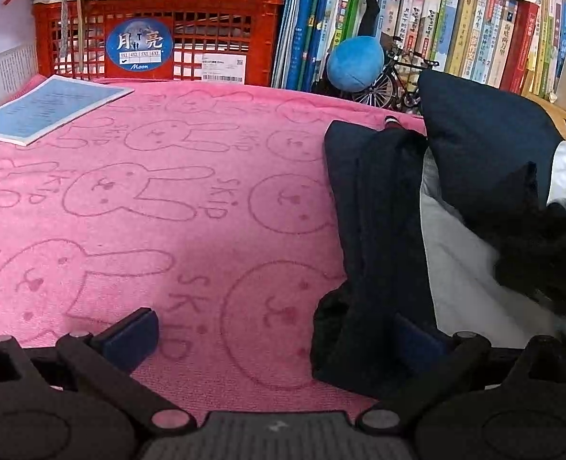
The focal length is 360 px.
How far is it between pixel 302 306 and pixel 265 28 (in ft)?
1.147

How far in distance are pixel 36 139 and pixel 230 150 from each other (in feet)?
0.646

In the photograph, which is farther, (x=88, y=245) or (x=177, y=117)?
(x=177, y=117)

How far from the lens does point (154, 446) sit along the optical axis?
0.051m

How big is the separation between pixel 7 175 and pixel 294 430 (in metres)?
0.297

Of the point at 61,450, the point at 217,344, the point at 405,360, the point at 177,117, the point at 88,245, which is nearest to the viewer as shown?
the point at 61,450

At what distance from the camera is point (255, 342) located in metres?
0.150

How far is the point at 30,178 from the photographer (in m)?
0.227

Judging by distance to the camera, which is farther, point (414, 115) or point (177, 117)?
point (414, 115)

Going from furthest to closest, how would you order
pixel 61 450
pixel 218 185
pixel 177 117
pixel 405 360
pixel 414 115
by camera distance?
pixel 414 115, pixel 177 117, pixel 218 185, pixel 405 360, pixel 61 450

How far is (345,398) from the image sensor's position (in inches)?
5.17

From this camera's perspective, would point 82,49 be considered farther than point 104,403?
Yes

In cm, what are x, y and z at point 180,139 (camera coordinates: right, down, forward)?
(-9.2, -8.1, 30.5)

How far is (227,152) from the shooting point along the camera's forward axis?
290 mm

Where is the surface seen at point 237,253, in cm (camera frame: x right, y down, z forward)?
(-2.5, 1.3, 19.4)

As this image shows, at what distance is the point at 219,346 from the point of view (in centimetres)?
14.6

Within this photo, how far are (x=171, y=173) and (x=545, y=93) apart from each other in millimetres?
589

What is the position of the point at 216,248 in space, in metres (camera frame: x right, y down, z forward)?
(-0.037, 0.010, 0.195)

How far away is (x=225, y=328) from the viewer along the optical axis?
0.154 meters

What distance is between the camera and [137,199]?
8.78 inches

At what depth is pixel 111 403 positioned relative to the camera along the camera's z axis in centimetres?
6.3

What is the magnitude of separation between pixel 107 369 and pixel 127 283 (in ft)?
0.331
